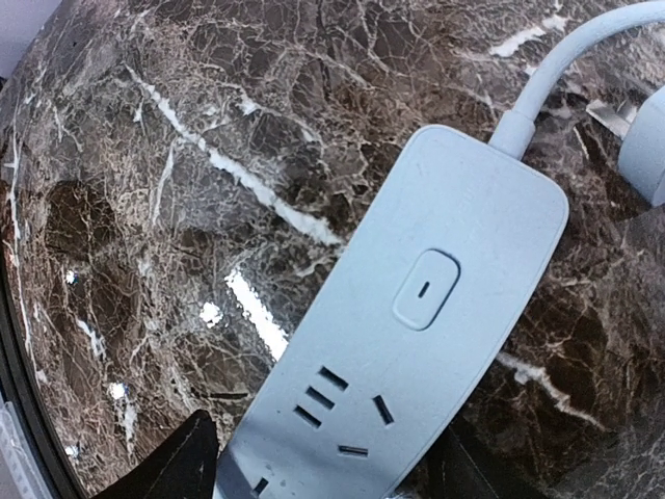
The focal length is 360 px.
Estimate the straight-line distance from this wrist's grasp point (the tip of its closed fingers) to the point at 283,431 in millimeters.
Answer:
16

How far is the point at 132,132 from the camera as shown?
0.522ft

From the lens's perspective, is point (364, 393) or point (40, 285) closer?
point (364, 393)

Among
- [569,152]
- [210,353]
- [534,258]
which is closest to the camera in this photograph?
[534,258]

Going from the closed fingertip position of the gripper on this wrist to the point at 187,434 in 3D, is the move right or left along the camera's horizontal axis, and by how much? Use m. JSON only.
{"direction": "left", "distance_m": 0.034}

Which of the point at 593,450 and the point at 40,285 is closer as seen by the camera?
the point at 593,450

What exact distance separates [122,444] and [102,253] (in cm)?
9.6

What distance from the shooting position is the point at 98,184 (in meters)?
0.164

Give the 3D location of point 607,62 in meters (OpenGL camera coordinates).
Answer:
(0.104, 0.069, -0.089)

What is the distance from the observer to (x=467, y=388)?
2.74 inches

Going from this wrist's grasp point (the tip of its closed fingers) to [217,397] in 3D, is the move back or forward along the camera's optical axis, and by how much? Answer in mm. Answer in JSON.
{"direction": "forward", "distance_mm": 30}

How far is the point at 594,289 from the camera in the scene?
8.6cm

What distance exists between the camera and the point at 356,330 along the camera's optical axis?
7.9cm

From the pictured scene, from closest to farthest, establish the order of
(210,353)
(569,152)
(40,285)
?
(569,152), (210,353), (40,285)

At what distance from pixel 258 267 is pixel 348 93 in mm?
71

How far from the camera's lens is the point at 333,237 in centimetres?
11.6

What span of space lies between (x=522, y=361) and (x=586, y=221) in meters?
0.047

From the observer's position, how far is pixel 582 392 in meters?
0.083

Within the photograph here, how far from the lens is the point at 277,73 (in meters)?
0.133

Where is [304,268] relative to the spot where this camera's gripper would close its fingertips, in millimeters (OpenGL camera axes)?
(-6, 46, -24)

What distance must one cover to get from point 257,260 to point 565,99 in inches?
4.83

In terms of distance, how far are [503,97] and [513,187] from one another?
0.168ft

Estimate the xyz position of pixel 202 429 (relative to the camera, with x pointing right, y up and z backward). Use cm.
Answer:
(-3.2, -4.7, -8.3)

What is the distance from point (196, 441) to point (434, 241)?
0.250 ft

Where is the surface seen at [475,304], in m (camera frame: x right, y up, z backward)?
(0.033, -0.011, -0.071)

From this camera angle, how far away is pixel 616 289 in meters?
0.083

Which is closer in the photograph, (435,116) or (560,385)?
(560,385)
